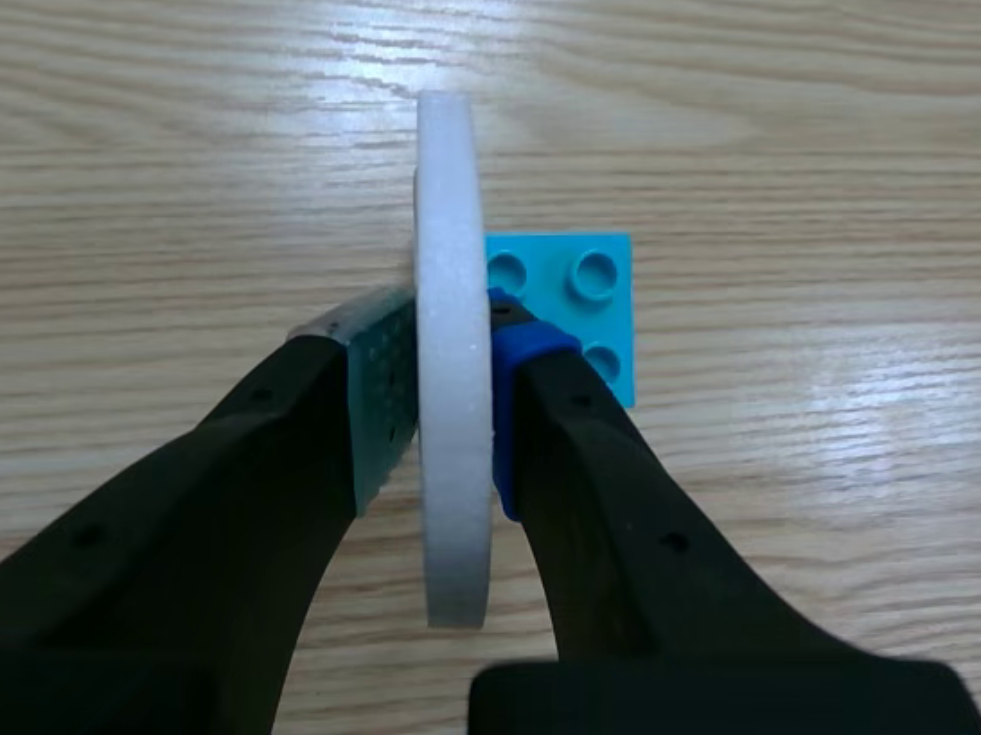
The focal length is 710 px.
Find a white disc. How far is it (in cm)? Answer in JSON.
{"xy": [455, 412], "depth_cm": 7.8}
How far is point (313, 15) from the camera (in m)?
0.161
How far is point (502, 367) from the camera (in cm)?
10.3
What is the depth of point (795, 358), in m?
0.179
